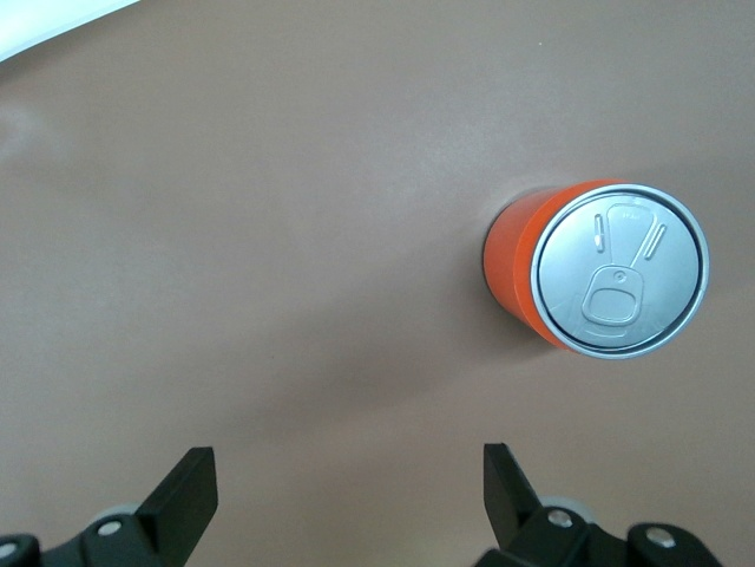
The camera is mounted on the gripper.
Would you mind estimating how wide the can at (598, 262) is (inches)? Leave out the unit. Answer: 6.6
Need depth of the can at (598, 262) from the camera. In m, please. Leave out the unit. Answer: 0.425
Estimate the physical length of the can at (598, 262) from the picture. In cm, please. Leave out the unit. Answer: 23.6
